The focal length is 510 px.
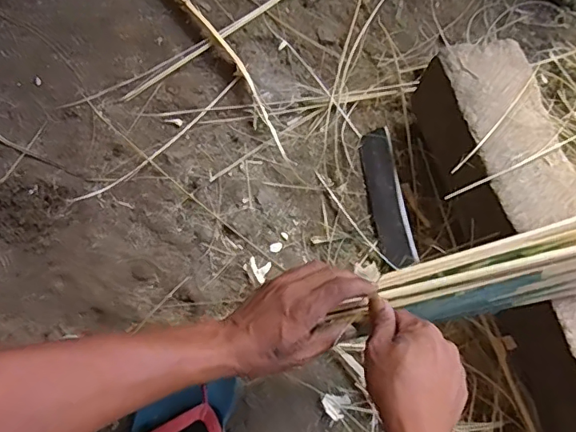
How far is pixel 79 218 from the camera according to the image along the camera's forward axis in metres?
0.664

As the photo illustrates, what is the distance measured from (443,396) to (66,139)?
0.566m

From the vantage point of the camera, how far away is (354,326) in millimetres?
507

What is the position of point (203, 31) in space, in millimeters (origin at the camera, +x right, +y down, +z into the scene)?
(-129, -282, 752)

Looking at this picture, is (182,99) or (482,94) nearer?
(482,94)

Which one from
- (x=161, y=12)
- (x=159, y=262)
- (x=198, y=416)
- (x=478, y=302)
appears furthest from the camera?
(x=161, y=12)

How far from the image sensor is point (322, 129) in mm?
734

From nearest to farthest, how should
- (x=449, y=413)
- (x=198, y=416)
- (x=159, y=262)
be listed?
(x=449, y=413)
(x=198, y=416)
(x=159, y=262)

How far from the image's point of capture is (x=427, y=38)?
801 millimetres

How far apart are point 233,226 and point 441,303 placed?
0.288 metres

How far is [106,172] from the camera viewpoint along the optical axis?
0.677 metres

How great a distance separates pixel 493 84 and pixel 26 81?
2.079 feet

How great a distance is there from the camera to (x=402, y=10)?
2.692 feet

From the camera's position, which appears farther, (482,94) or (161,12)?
(161,12)

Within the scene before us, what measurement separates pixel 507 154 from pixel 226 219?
355mm

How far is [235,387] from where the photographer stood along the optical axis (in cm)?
61.2

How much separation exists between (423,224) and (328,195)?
135 mm

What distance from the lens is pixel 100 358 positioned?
1.205 ft

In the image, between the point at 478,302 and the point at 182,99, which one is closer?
the point at 478,302

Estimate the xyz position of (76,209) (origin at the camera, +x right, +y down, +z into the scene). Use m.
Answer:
(-0.285, -0.009, 0.665)

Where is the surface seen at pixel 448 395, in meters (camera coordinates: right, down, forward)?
(0.130, 0.146, 0.437)

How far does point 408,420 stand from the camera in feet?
1.312

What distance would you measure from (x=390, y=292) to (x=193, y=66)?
437 millimetres
